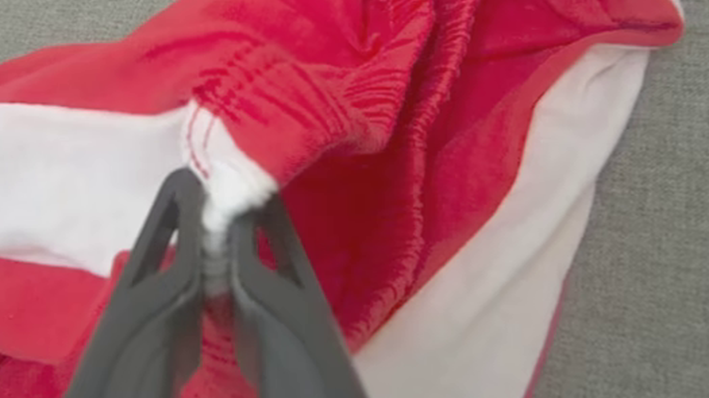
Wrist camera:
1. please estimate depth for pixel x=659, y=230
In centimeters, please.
~16.3cm
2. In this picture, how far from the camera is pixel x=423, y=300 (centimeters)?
~15.0cm
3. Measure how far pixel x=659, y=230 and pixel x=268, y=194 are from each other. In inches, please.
~4.2in
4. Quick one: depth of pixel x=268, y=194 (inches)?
~3.6in
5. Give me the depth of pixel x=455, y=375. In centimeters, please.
~14.7cm
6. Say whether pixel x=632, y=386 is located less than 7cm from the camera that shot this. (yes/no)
no
